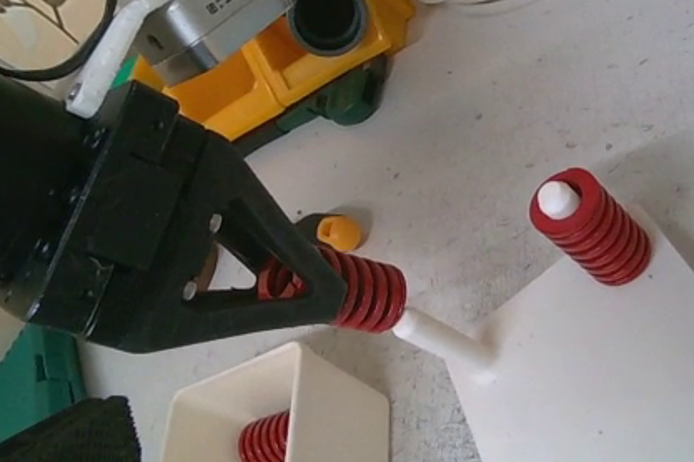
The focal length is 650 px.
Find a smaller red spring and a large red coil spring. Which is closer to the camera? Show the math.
Smaller red spring: pixel (265, 439), depth ≈ 35.4 cm
Large red coil spring: pixel (601, 236), depth ≈ 25.0 cm
Depths: 25.0 < 35.4
Closer to the camera: large red coil spring
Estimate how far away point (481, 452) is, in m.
0.288
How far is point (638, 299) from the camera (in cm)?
27.4
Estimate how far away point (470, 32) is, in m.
0.464
